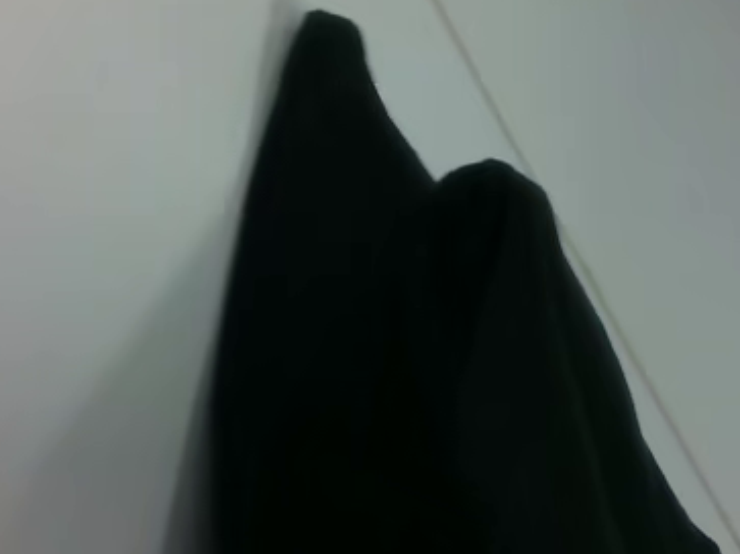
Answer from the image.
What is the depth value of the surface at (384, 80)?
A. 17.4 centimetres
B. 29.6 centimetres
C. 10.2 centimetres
B
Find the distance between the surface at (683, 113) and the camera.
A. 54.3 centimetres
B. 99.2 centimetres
A
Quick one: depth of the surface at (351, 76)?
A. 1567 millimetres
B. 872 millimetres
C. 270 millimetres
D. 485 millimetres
C
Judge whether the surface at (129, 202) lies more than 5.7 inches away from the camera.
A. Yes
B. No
A
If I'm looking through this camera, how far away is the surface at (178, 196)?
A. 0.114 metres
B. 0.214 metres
B
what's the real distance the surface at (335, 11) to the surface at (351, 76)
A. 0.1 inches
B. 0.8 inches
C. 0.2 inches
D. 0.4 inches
B
